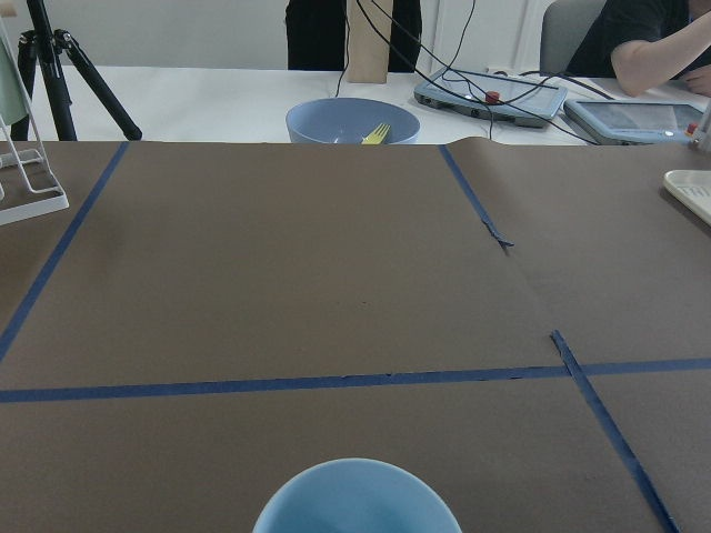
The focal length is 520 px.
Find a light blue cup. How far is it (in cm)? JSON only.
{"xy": [344, 494], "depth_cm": 20.5}
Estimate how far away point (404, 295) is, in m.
0.43
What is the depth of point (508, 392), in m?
0.35
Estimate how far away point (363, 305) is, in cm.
41.4
